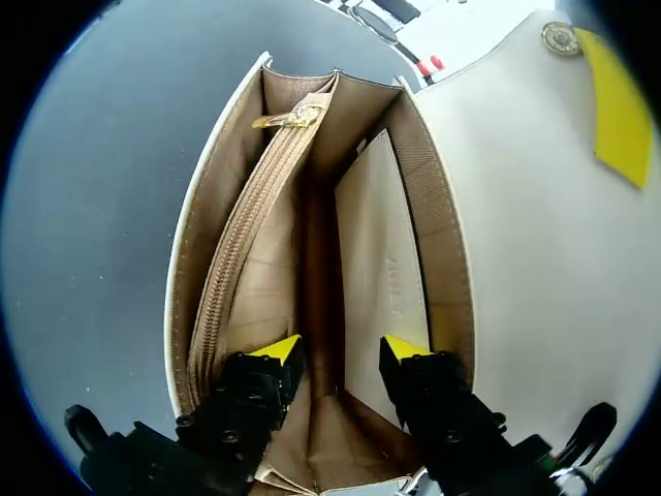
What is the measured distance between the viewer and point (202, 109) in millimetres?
127

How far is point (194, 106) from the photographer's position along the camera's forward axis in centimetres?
12.2

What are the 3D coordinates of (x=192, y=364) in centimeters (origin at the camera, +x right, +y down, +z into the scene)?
(-5.2, 3.8, 5.6)

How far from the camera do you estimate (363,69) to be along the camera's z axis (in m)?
0.26

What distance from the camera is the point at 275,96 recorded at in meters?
0.09

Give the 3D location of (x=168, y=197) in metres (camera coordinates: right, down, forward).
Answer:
(-0.127, -0.043, 0.118)

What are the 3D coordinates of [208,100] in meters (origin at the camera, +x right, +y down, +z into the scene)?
(-0.119, -0.138, 0.129)

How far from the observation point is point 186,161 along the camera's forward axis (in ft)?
0.41

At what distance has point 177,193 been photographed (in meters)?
0.12

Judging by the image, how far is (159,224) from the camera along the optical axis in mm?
114

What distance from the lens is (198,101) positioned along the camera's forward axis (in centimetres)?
12.3

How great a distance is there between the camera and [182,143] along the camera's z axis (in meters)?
0.12
